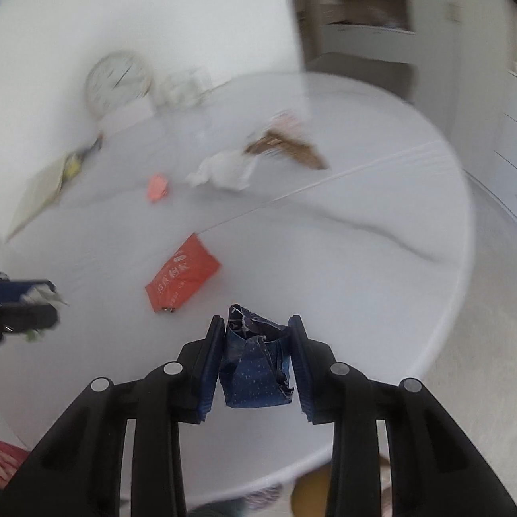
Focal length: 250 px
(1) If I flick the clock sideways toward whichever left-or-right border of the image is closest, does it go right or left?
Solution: left
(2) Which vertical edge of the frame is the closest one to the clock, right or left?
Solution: left
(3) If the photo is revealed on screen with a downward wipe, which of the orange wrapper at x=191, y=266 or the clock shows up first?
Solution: the clock
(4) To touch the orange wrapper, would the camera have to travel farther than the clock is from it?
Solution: no
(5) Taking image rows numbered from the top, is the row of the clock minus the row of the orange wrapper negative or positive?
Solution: negative
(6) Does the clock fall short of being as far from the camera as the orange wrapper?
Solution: no
